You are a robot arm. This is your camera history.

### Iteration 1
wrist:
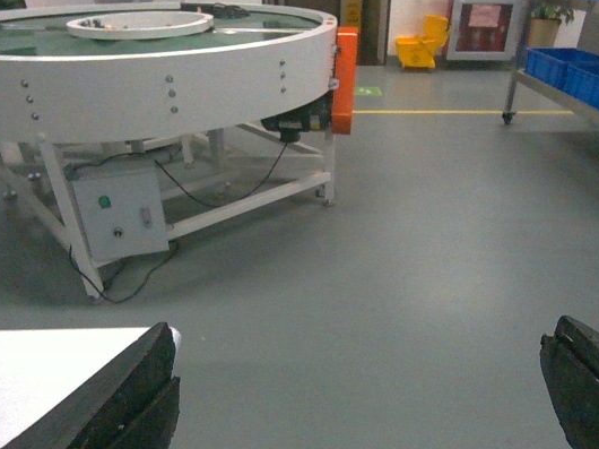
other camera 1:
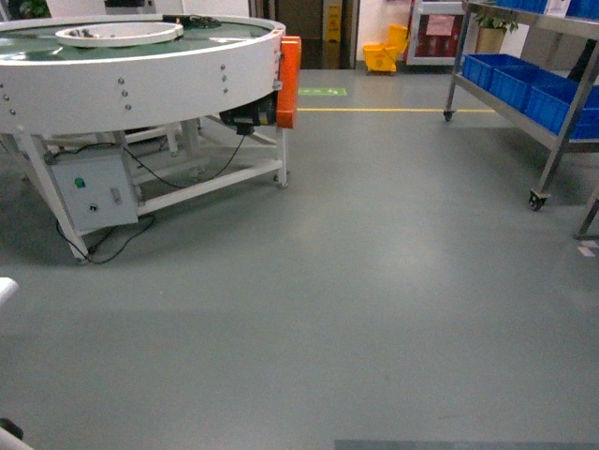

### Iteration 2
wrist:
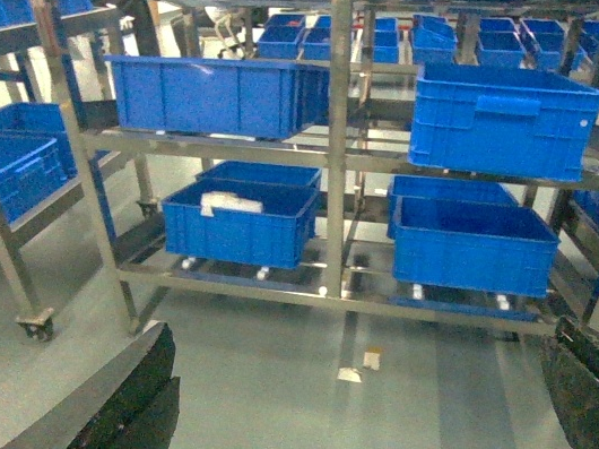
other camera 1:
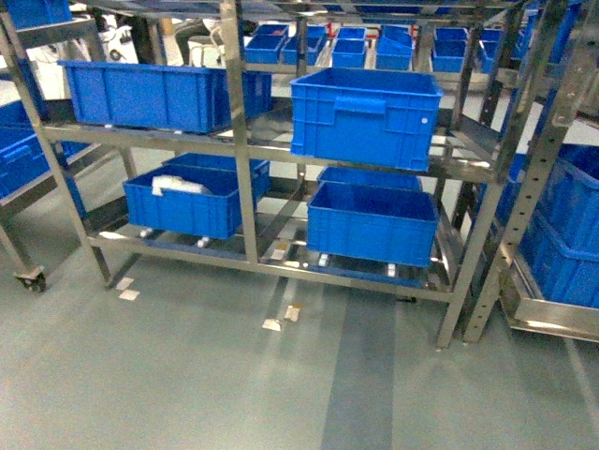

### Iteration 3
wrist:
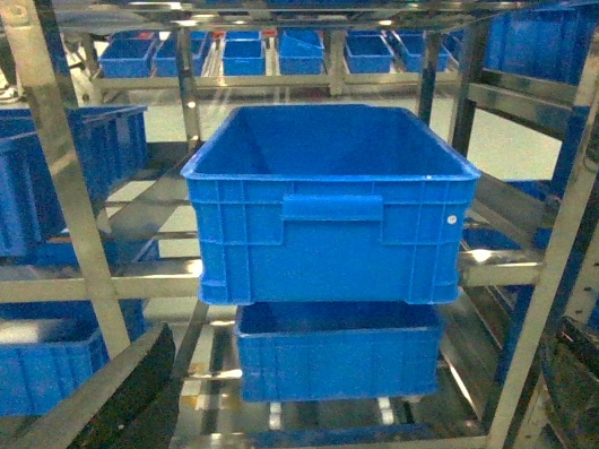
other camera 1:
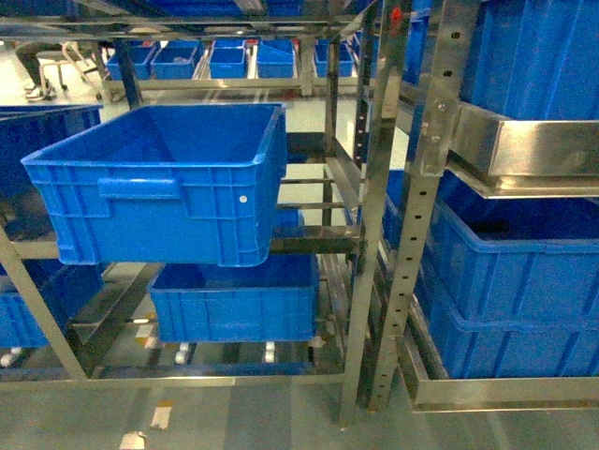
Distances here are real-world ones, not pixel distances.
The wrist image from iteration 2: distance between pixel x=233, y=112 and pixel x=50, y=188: 0.78 m.
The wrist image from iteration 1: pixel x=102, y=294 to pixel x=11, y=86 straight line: 0.75 m.
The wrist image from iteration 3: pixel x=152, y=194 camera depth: 0.88 m.
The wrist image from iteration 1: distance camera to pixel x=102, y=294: 1.68 m.
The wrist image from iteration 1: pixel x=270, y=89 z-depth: 1.51 m.
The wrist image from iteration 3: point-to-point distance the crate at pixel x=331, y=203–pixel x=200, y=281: 0.19 m.
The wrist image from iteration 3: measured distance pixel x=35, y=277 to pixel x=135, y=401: 0.67 m.
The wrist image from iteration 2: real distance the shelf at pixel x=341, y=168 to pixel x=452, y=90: 0.30 m.
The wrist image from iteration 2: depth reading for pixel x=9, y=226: 1.34 m.
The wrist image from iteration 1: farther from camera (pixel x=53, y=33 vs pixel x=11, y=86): Pixel x=53, y=33.
